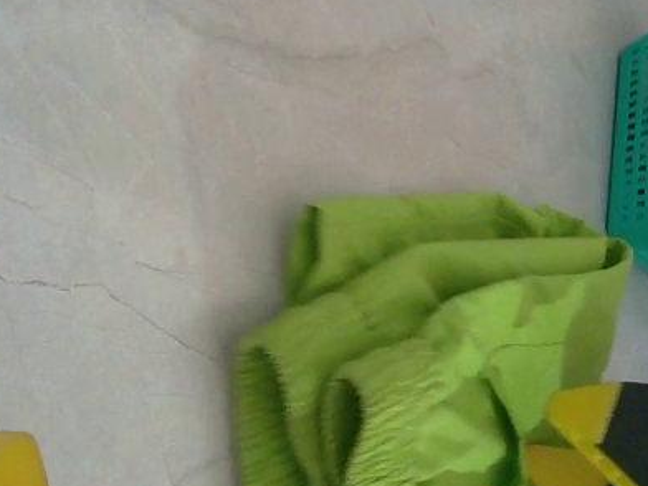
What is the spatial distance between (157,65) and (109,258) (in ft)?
0.27

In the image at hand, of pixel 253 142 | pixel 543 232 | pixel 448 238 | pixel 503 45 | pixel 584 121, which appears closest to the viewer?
pixel 253 142

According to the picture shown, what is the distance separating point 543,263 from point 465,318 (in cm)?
8.3

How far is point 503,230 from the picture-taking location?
15.30 inches

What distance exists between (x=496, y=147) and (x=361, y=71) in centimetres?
13.1

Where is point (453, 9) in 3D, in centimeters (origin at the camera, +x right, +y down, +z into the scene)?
(8.4, -15.0, 40.8)

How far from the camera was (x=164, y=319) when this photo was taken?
0.872 feet

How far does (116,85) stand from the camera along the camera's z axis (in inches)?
10.12

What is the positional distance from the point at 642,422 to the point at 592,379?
0.09 meters

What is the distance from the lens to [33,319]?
233 millimetres

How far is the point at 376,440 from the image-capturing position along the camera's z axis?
26.0 cm

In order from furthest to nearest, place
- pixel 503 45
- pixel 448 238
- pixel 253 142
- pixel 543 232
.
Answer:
pixel 503 45 → pixel 543 232 → pixel 448 238 → pixel 253 142

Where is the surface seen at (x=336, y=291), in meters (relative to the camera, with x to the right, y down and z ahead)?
(0.006, 0.021, 0.283)

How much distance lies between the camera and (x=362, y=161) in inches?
13.60

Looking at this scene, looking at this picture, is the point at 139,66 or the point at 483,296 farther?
the point at 483,296

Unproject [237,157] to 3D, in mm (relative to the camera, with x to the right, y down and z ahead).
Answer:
(-38, -38, 292)

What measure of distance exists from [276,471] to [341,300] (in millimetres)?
78

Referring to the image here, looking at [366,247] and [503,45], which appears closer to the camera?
[366,247]

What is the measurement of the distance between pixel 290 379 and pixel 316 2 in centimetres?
19.0

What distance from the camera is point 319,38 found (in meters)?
0.33

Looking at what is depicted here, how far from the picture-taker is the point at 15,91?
23.2 cm

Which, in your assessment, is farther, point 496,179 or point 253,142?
point 496,179

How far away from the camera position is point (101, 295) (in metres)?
0.25
